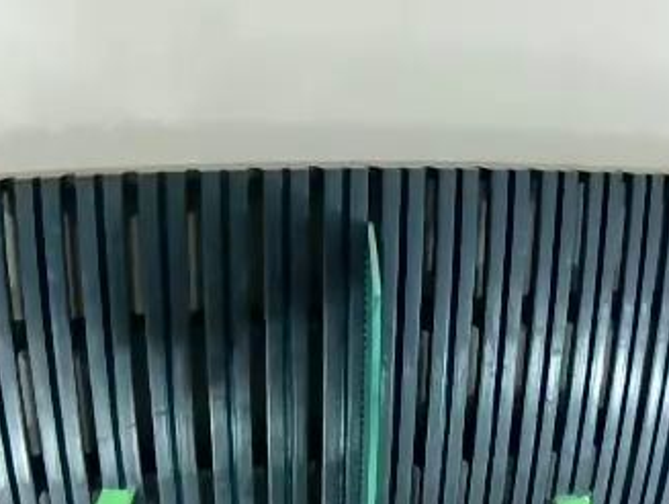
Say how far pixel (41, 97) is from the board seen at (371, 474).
14.0 centimeters
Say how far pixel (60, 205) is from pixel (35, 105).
3.6 centimeters
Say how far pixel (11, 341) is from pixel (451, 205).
12.4 centimeters
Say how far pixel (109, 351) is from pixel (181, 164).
5.6 centimeters
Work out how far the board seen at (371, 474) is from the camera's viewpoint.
19.6 centimeters
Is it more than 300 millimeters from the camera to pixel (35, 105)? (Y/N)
N
